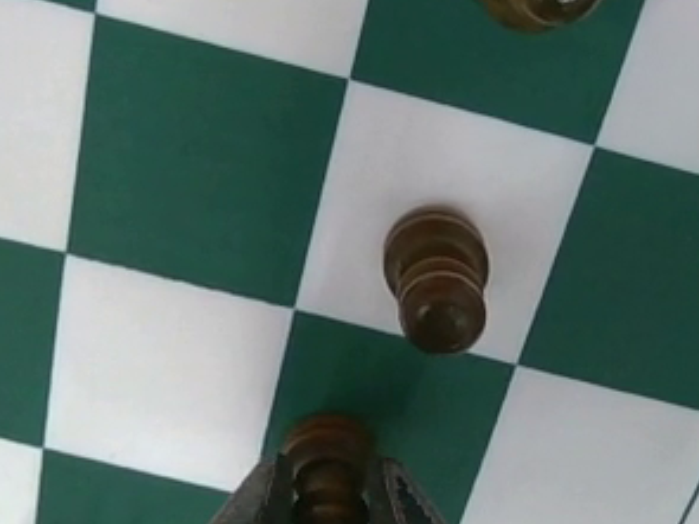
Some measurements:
Query: Tell me how far into the scene the spot at pixel (337, 214) sits, measured from the camera.
[A] 19 millimeters
[B] 38 millimeters
[C] 143 millimeters
[D] 73 millimeters
Result: [C] 143 millimeters
Query: Length of the straight line joining the spot at pixel (337, 214) and the spot at pixel (287, 390)?
[A] 58 millimeters
[B] 197 millimeters
[C] 107 millimeters
[D] 31 millimeters
Result: [D] 31 millimeters
Query: Tell me the distance from the camera to the spot at pixel (190, 271).
[A] 147 millimeters
[B] 38 millimeters
[C] 74 millimeters
Result: [A] 147 millimeters
Query: What's the camera depth reading for the spot at pixel (197, 214)?
[A] 272 millimeters
[B] 144 millimeters
[C] 515 millimeters
[D] 76 millimeters
Result: [B] 144 millimeters
Query: Give an estimate of the distance between the spot at pixel (629, 378) and the spot at pixel (197, 214).
[A] 159 millimeters
[B] 73 millimeters
[C] 108 millimeters
[D] 50 millimeters
Result: [B] 73 millimeters
